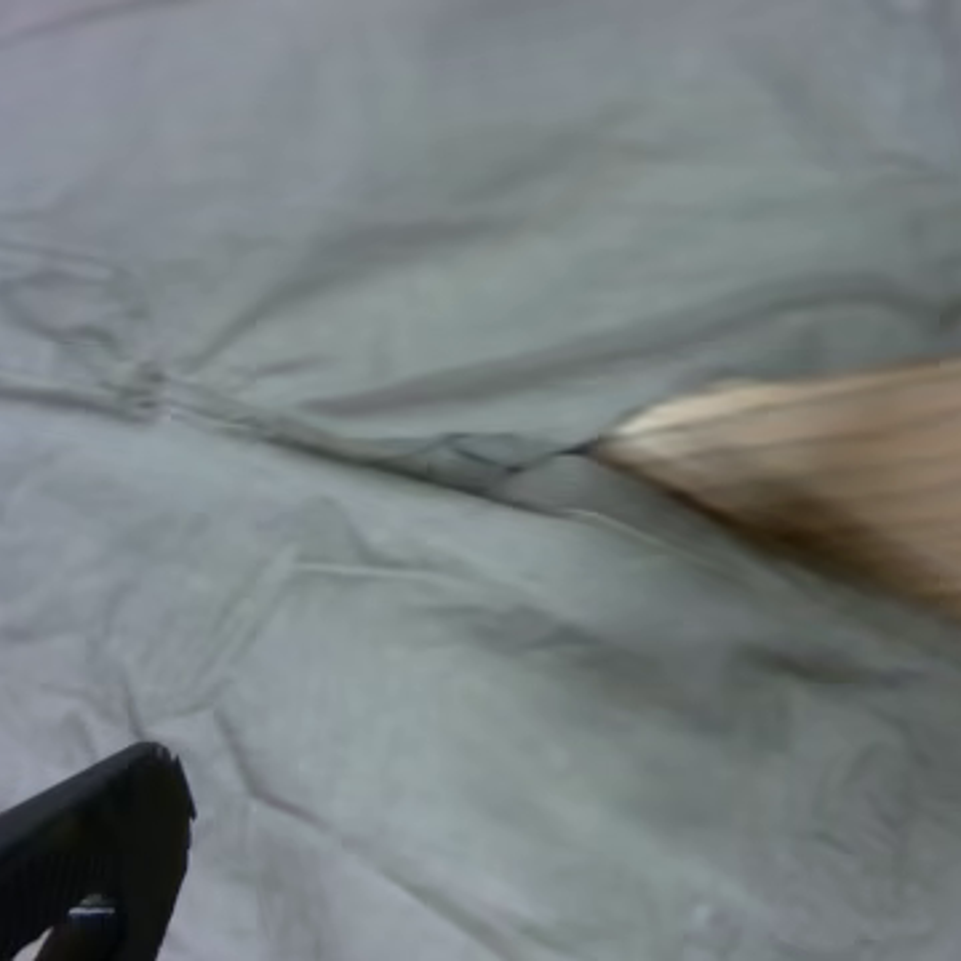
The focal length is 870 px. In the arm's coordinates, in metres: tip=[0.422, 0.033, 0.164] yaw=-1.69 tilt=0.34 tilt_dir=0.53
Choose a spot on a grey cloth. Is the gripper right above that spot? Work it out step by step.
Grey cloth: pixel (238, 265)
Where the gripper would land: (711, 504)
Offset right in the image ≈ -0.157 m
Offset up in the image ≈ 0.072 m
Image right, in the arm's axes = (cos(yaw), sin(yaw)) = (cos(-1.69), sin(-1.69)) = (-0.119, -0.993)
Image up, in the arm's axes = (-sin(yaw), cos(yaw)) = (0.993, -0.119)
Move = offset right × image right + offset up × image up = -0.157 × (-0.119, -0.993) + 0.072 × (0.993, -0.119) = (0.090, 0.147) m
New position = tip + move = (0.422, 0.033) + (0.090, 0.147) = (0.512, 0.180) m
Length of the move = √(0.090² + 0.147²) = 0.172 m
Lined up (within 0.02 m)? 0.172 ≥ 0.02, so no
